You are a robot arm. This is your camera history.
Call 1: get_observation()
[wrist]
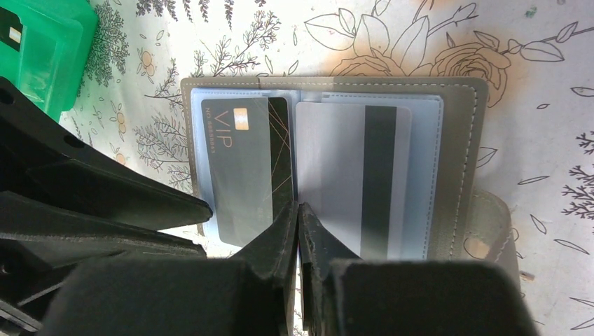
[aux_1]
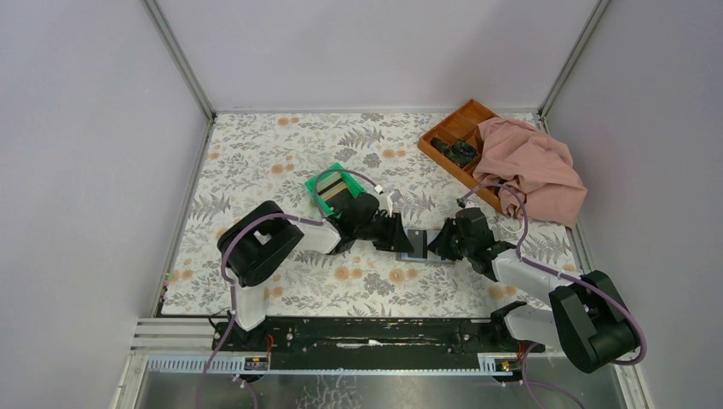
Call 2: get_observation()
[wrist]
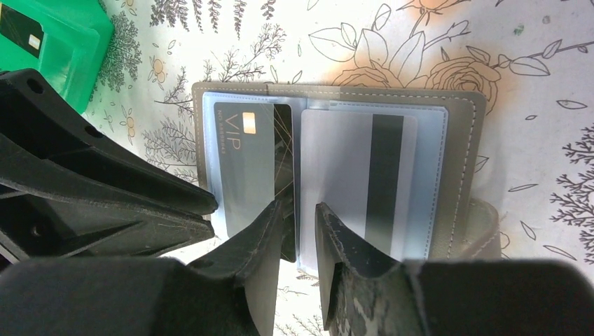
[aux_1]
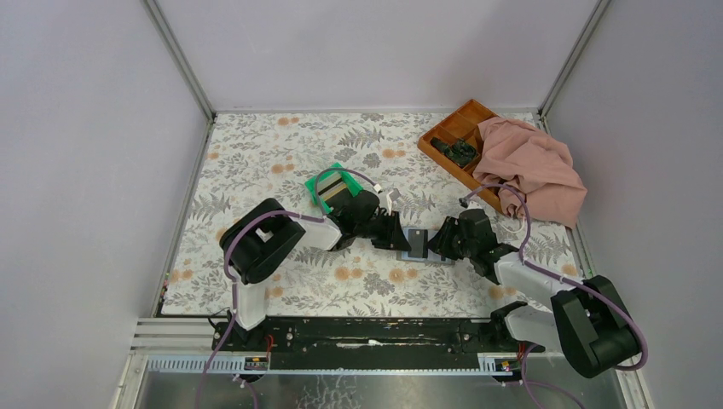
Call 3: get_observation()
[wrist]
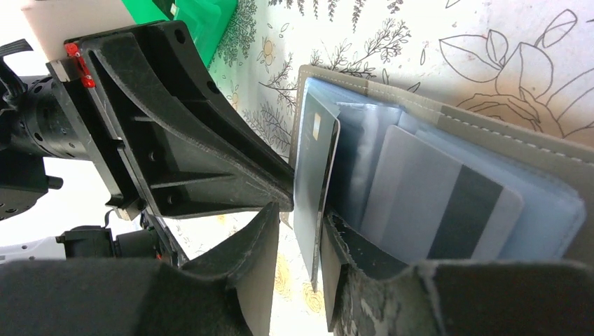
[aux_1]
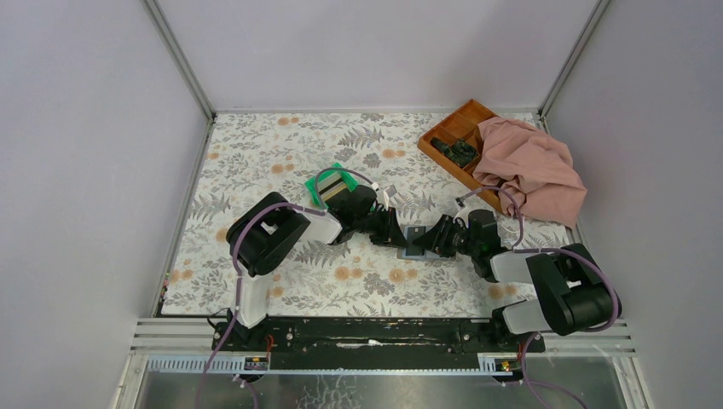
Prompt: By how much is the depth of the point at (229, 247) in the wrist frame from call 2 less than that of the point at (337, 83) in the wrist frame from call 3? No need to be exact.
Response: 7 cm

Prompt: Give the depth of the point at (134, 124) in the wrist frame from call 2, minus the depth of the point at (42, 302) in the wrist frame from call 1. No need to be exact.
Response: 10 cm

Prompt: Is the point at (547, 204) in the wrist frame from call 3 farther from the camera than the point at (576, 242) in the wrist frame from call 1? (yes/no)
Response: no

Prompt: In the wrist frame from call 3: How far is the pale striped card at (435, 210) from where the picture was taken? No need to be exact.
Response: 11 cm

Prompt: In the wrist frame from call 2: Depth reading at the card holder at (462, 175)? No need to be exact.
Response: 12 cm

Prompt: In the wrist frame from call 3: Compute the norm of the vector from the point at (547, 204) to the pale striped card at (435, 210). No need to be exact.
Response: 3 cm

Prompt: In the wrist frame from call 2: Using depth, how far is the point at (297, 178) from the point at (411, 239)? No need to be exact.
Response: 6 cm

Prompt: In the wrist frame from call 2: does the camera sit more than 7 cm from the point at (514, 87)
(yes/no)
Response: yes

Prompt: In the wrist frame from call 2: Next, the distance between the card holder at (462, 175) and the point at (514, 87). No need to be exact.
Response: 4 cm

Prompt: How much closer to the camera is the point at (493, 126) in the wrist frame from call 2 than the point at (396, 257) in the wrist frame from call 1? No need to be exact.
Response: 2 cm

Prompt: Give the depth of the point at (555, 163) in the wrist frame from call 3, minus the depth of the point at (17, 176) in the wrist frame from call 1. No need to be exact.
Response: -6 cm

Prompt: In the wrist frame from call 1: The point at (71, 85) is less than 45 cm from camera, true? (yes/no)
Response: yes

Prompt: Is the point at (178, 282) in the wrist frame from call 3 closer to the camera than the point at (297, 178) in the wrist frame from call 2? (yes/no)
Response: yes

